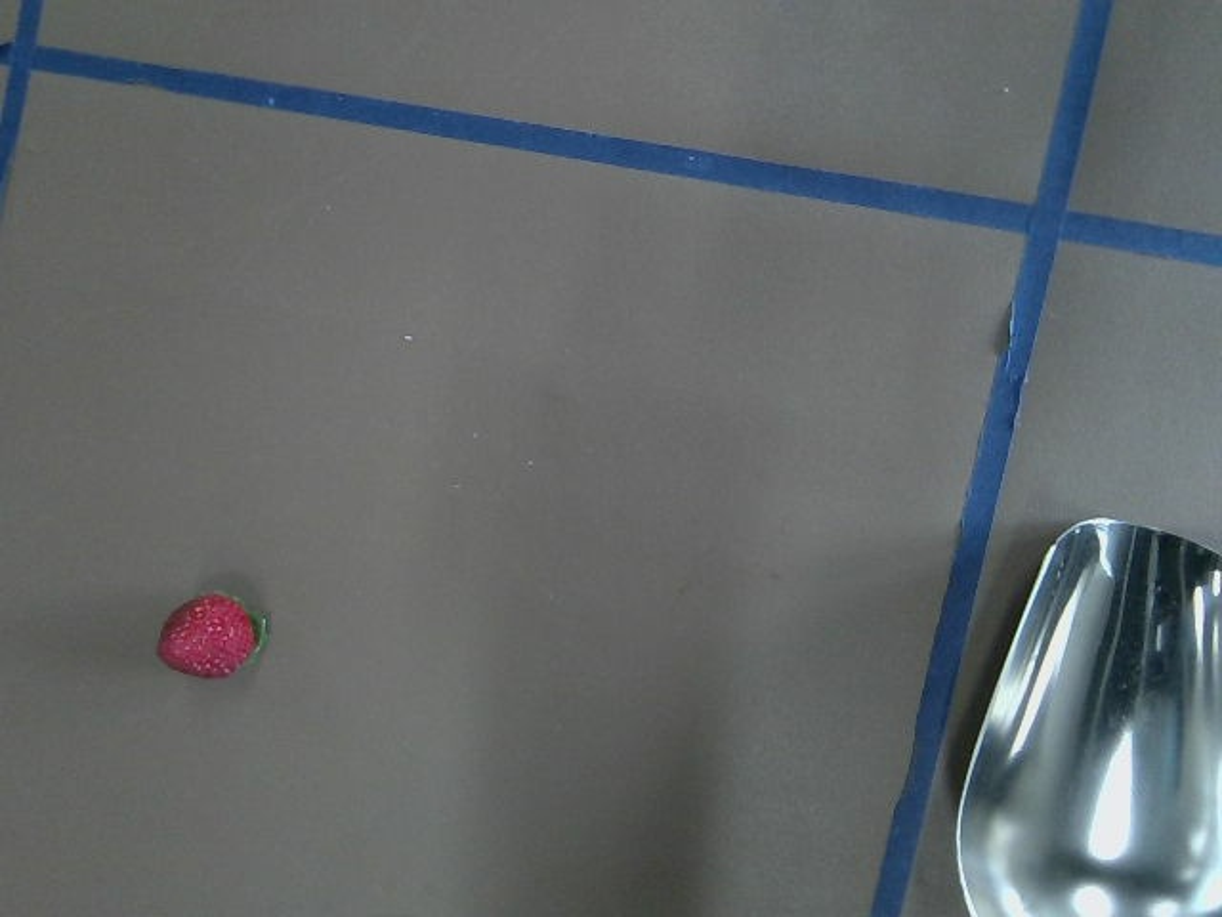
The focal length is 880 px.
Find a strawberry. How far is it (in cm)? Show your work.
Pixel: (209, 637)
Edge pixels: (168, 618), (255, 656)
Span in the image = sqrt((255 - 168)^2 + (656 - 618)^2) = 95 px
Actual span: about 3.4 cm
Distance from the camera = focal length * actual span / span in the image = 880 * 3.4 / 95 = 31.5 cm
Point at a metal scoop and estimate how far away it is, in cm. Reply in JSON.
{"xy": [1106, 726], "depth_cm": 28.0}
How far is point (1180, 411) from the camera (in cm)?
29.1
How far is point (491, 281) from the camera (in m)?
0.327
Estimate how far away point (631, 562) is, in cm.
32.0
